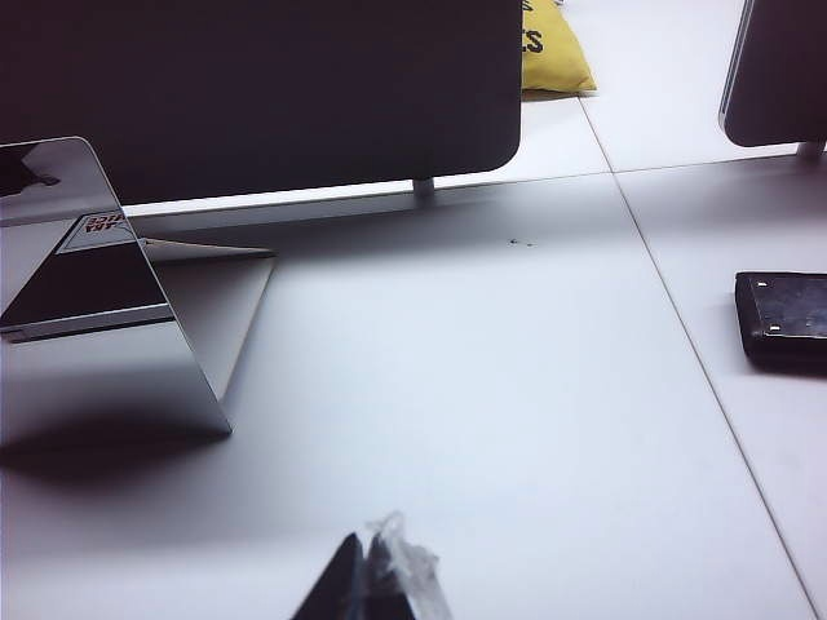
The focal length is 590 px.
Seen from the wrist camera, the white sticker at pixel 98,229 is offset from the fingertips by 17 centimetres left.
The white sticker at pixel 98,229 lies ahead of the gripper tips, along the gripper axis, by 23 centimetres.
